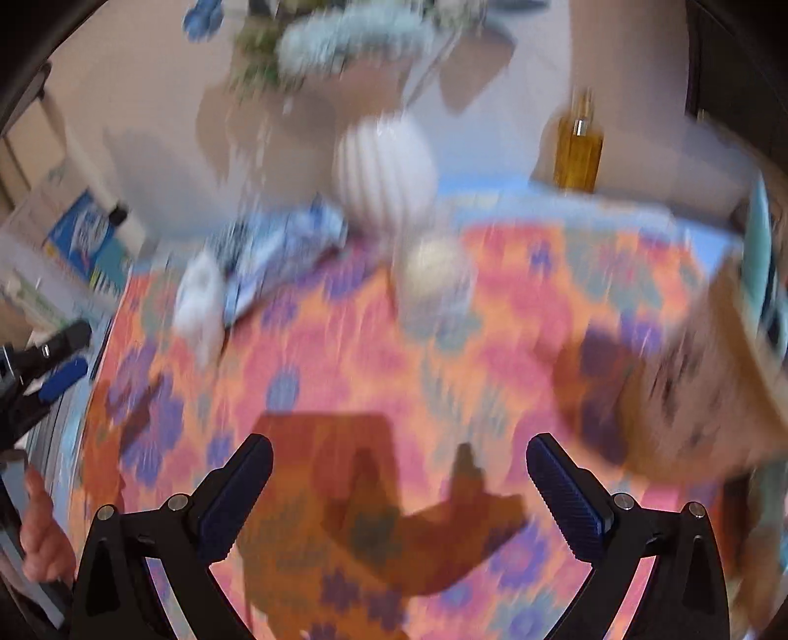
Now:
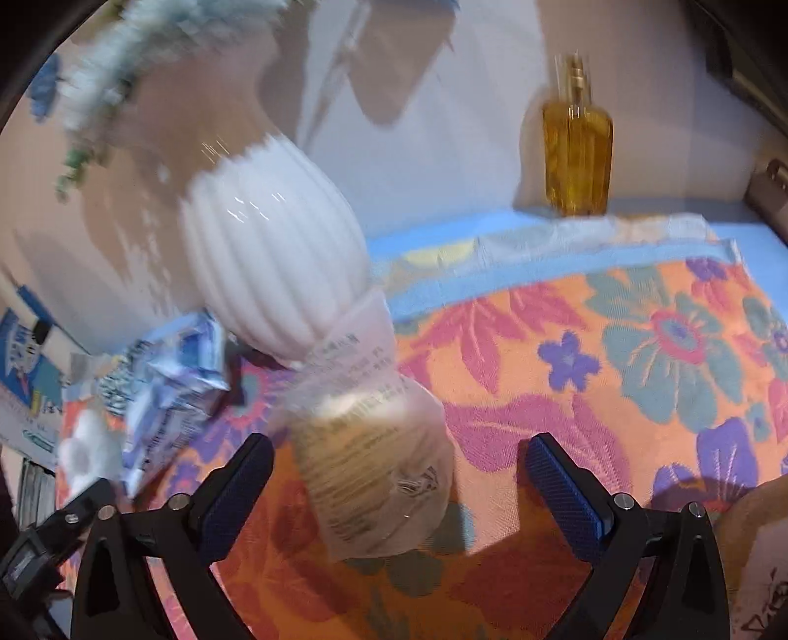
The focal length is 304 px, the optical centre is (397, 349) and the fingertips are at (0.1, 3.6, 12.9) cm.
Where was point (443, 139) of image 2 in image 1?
[491, 128]
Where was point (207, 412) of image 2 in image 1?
[312, 265]
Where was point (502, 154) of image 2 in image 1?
[528, 144]
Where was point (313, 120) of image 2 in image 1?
[410, 98]
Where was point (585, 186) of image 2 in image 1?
[580, 176]
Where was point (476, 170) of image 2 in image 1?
[509, 151]
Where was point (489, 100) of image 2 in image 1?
[525, 109]
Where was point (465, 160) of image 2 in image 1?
[502, 143]
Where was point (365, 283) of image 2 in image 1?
[435, 202]
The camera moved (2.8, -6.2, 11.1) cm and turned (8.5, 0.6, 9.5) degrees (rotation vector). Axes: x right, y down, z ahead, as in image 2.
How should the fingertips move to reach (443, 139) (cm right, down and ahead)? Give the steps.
In image 1: (491, 128)
Lens distortion: too large to triangulate
Depth ≈ 18.0 cm
Right of the camera ≈ 3.4 cm
Down from the camera ≈ -15.2 cm
Offset = (right, down, depth) − fingertips = (3.4, -15.2, 18.0) − (0.1, 3.6, 12.9) = (3.3, -18.8, 5.1) cm
Would closing now pinch that exact spot? no
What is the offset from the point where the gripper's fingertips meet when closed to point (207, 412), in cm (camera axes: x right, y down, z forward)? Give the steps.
In image 1: (312, 265)
Lens distortion: too large to triangulate
Depth ≈ 15.6 cm
Right of the camera ≈ -11.6 cm
Down from the camera ≈ 3.9 cm
Offset = (right, down, depth) − fingertips = (-11.6, 3.9, 15.6) − (0.1, 3.6, 12.9) = (-11.7, 0.3, 2.7) cm
Would closing now pinch that exact spot? no
